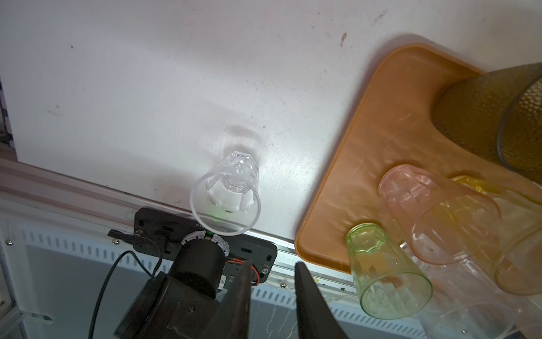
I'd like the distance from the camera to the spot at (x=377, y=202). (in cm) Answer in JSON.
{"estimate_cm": 24.6}
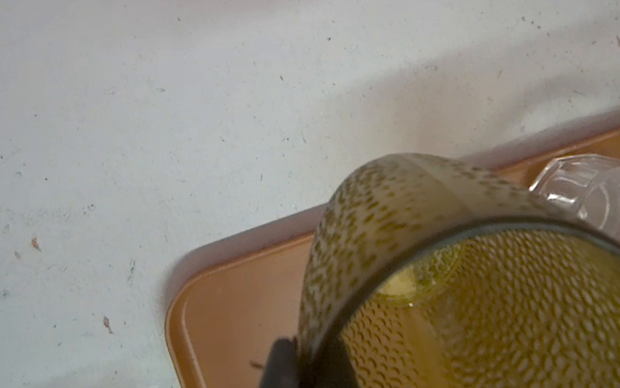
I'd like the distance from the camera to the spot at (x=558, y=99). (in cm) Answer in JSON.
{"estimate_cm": 30.4}
